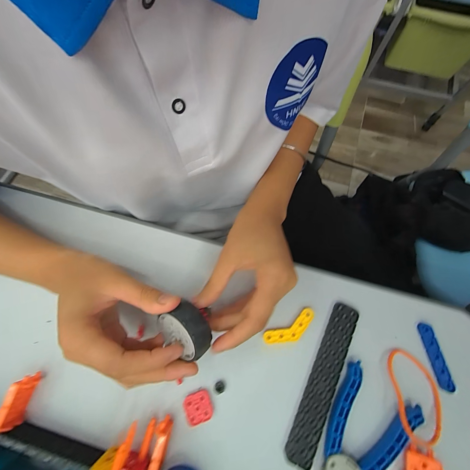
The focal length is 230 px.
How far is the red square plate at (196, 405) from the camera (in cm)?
22.3
